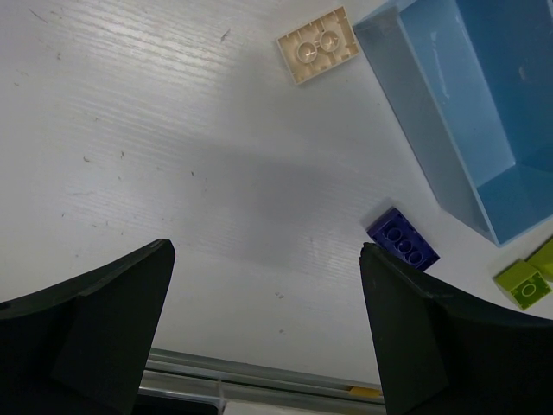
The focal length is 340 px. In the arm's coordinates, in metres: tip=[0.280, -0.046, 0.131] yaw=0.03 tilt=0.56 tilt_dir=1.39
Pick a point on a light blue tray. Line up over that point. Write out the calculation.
Light blue tray: pixel (463, 67)
Where the gripper would land: (249, 181)
Error right in the picture ≈ 0.157 m
Error up in the picture ≈ 0.083 m
Picture right, in the arm's axes = (cos(yaw), sin(yaw)) = (cos(0.03), sin(0.03)) = (1.000, 0.030)
Picture up, in the arm's axes = (-sin(yaw), cos(yaw)) = (-0.030, 1.000)
Move = error right · picture right + error up · picture up = 0.157 · (1.000, 0.030) + 0.083 · (-0.030, 1.000) = (0.155, 0.088) m
Target = tip + move = (0.280, -0.046) + (0.155, 0.088) = (0.435, 0.042) m
Length of the move = √(0.155² + 0.088²) = 0.178 m
Lined up before moving (within 0.02 m)? 0.178 ≥ 0.02, so no
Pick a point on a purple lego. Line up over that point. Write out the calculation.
Purple lego: pixel (392, 233)
Where the gripper would land: (249, 181)
Error right in the picture ≈ 0.118 m
Error up in the picture ≈ -0.046 m
Picture right, in the arm's axes = (cos(yaw), sin(yaw)) = (cos(0.03), sin(0.03)) = (1.000, 0.030)
Picture up, in the arm's axes = (-sin(yaw), cos(yaw)) = (-0.030, 1.000)
Move = error right · picture right + error up · picture up = 0.118 · (1.000, 0.030) + (-0.046) · (-0.030, 1.000) = (0.119, -0.042) m
Target = tip + move = (0.280, -0.046) + (0.119, -0.042) = (0.399, -0.088) m
Length of the move = √(0.119² + (-0.042)²) = 0.126 m
Lined up before moving (within 0.02 m)? 0.126 ≥ 0.02, so no
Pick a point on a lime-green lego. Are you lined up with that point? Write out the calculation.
Lime-green lego: pixel (523, 283)
Where the gripper would land: (249, 181)
Error right in the picture ≈ 0.244 m
Error up in the picture ≈ -0.096 m
Picture right, in the arm's axes = (cos(yaw), sin(yaw)) = (cos(0.03), sin(0.03)) = (1.000, 0.030)
Picture up, in the arm's axes = (-sin(yaw), cos(yaw)) = (-0.030, 1.000)
Move = error right · picture right + error up · picture up = 0.244 · (1.000, 0.030) + (-0.096) · (-0.030, 1.000) = (0.247, -0.089) m
Target = tip + move = (0.280, -0.046) + (0.247, -0.089) = (0.527, -0.135) m
Length of the move = √(0.247² + (-0.089)²) = 0.263 m
Lined up (within 0.02 m)? 0.263 ≥ 0.02, so no
